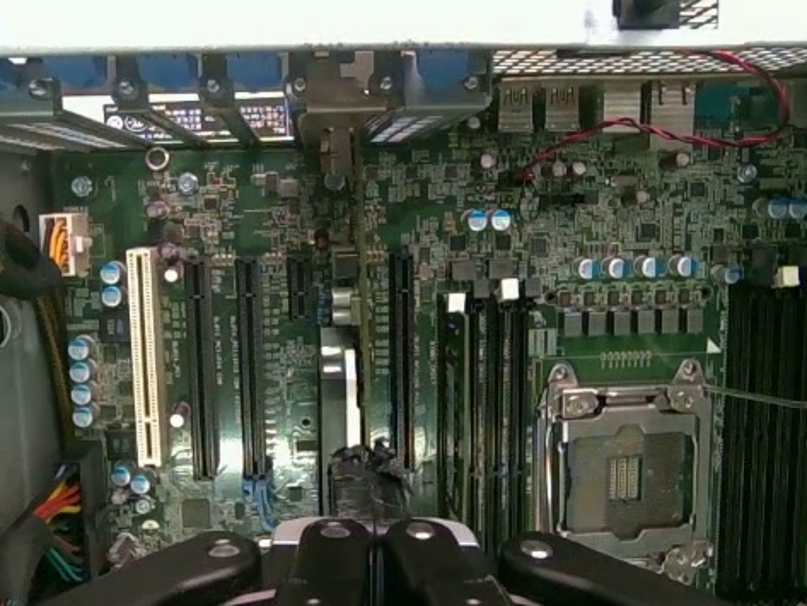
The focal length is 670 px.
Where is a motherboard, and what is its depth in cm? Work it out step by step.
Location: (473, 332)
Edges: (70, 333), (731, 333)
Size in the image = 731 − 70 = 661 px
Real size ≈ 27.4 cm
Depth = focal length × real size ÷ size in the image = 670 × 27.4 ÷ 661 = 27.8 cm
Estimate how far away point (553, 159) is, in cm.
26.7
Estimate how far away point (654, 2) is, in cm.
11.8
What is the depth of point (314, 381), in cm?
27.7
